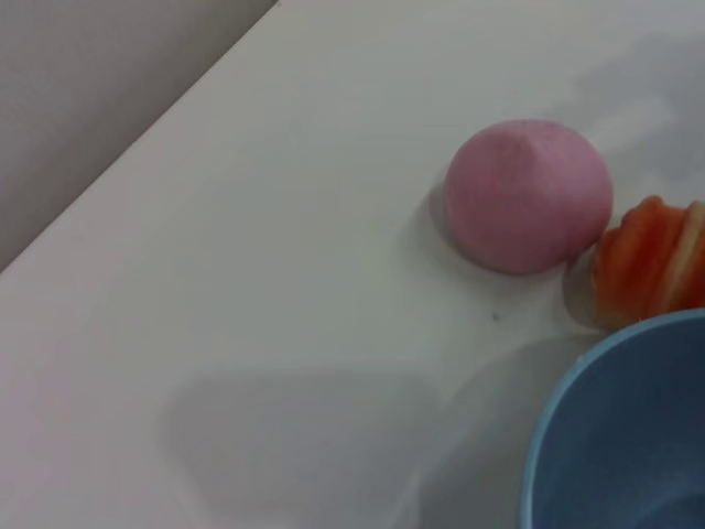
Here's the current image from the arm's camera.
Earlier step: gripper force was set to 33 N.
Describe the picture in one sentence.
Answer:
A rounded pink object and an orange-and-cream item sit on a pale surface beside part of a blue, bowl-like container.
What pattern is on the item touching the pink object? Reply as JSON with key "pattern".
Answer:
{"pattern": "stripes"}
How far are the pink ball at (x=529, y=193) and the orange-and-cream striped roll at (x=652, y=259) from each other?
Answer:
about 4.8cm
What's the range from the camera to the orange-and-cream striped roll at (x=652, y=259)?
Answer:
about 23.6cm
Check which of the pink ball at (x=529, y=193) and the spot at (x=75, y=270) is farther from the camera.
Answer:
the spot at (x=75, y=270)
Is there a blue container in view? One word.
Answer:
Yes
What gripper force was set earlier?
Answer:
33 N
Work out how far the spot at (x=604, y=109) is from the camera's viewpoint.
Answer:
about 32.3cm
